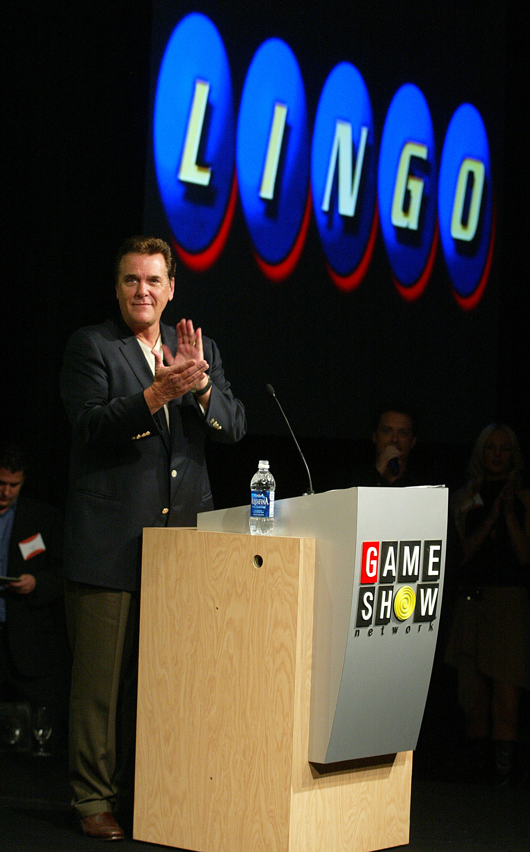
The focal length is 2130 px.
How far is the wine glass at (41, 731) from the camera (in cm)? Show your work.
Opposite edges: (42, 706), (42, 757)
Actual size parallel to the image plane ~ 20.8 cm
Size in the image = 757 - 706 = 51 px
Distance from the camera = focal length * actual size / size in the image = 2130 * 20.8 / 51 = 868.7 cm
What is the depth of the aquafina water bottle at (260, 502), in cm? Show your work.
Opposite edges: (264, 460), (261, 534)
Actual size parallel to the image plane ~ 20.0 cm
Size in the image = sqrt((264 - 261)**2 + (534 - 460)**2) = 74 px
Distance from the camera = focal length * actual size / size in the image = 2130 * 20.0 / 74 = 575.7 cm
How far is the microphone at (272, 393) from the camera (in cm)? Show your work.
Opposite edges: (270, 384), (312, 494)
Actual size parallel to the image plane ~ 32.5 cm
Size in the image = sqrt((312 - 270)**2 + (494 - 384)**2) = 118 px
Distance from the camera = focal length * actual size / size in the image = 2130 * 32.5 / 118 = 586.7 cm
